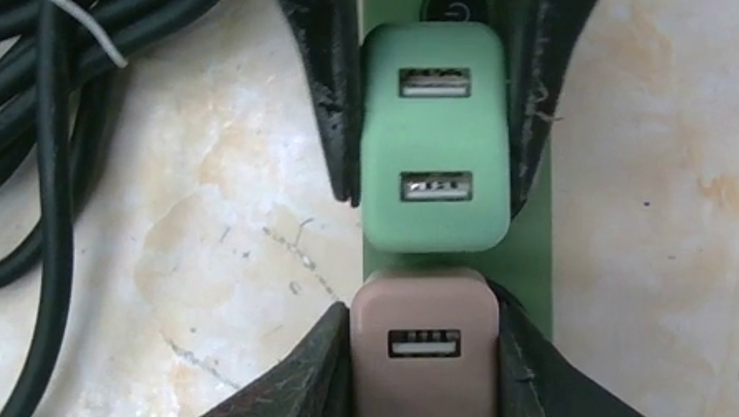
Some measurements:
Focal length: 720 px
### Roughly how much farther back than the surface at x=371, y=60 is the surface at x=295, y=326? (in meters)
0.075 metres.

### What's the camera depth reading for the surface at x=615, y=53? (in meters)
0.197 metres.

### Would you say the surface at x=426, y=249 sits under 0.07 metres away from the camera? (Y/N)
N.

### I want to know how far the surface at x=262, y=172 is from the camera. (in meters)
0.201 metres.

